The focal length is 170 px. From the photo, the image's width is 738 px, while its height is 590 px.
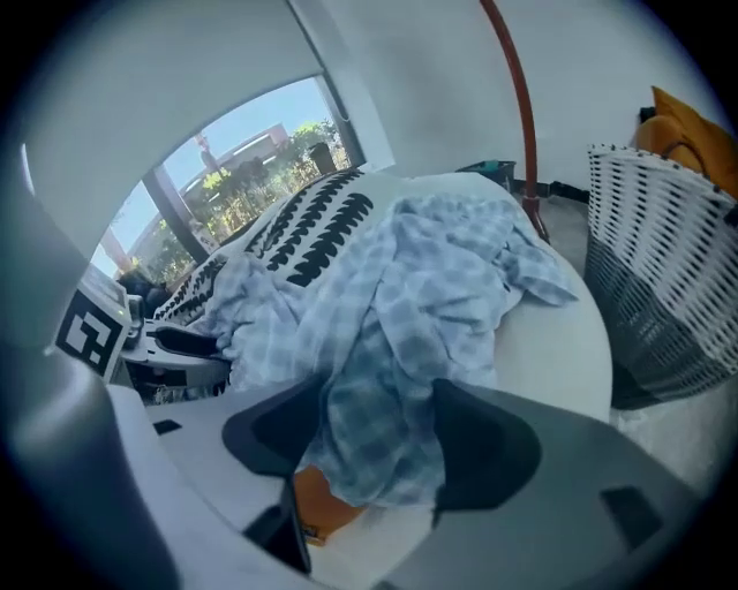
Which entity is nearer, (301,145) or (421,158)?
(421,158)

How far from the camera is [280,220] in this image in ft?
0.916

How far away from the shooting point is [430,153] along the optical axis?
61.5 centimetres

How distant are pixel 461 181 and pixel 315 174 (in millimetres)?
774

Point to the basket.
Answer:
[663,265]

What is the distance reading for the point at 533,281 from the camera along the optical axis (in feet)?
0.470

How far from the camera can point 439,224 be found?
14.9 cm

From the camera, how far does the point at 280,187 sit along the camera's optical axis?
29.68 inches

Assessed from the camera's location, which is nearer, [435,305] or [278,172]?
[435,305]

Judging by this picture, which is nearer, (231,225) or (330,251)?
(330,251)

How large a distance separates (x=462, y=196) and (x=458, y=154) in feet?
2.479

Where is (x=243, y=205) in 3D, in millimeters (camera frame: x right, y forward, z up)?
(-667, 725, 476)

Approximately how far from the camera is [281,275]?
19.8 centimetres

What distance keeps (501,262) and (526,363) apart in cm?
11.6

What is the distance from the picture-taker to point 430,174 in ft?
2.190

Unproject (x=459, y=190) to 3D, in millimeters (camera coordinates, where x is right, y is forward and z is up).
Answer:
(145, 247, 178)

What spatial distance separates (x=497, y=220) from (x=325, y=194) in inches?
9.95

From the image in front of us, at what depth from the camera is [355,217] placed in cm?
22.7
